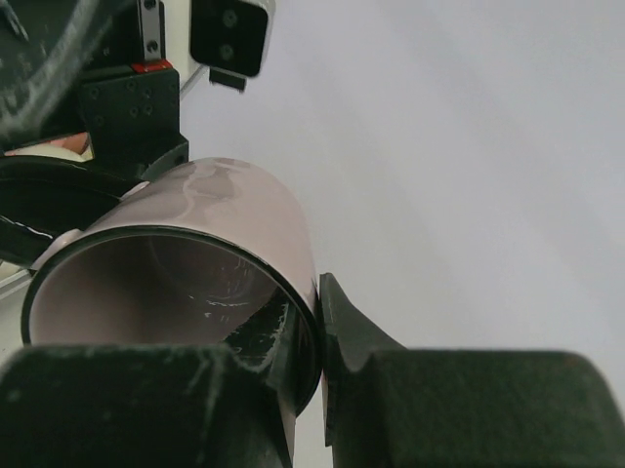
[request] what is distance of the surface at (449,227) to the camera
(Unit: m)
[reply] 0.484 metres
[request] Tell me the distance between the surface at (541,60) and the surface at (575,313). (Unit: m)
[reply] 0.298 metres
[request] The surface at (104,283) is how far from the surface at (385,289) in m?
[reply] 0.415 metres
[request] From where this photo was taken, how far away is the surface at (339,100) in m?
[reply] 0.610 metres
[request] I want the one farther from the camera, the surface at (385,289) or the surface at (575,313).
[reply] The surface at (385,289)
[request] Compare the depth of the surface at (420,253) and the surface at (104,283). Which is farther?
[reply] The surface at (420,253)
